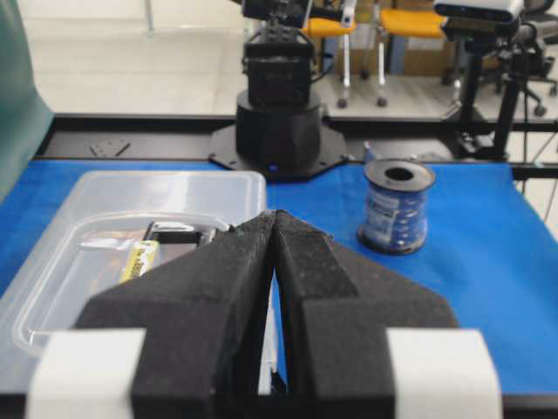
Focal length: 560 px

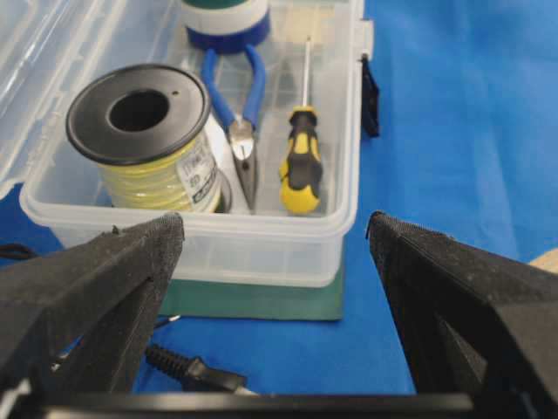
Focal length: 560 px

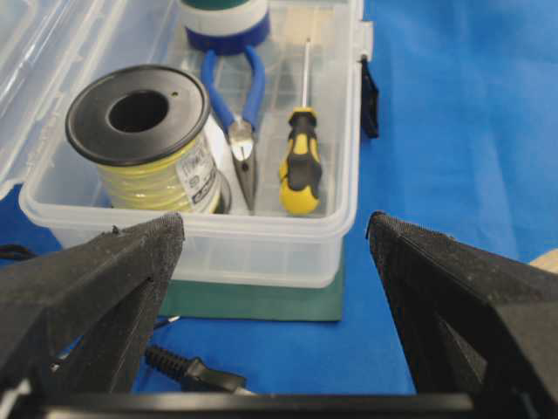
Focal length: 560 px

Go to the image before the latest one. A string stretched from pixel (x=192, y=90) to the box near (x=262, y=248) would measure ten centimetres.
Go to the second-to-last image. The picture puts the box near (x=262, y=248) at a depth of thirty centimetres.
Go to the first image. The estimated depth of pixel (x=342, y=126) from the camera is ninety-one centimetres.
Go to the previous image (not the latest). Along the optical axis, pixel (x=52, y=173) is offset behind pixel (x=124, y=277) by twenty centimetres.
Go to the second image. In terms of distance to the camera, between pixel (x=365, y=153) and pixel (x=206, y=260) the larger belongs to pixel (x=365, y=153).
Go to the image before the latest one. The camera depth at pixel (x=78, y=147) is thirty centimetres.
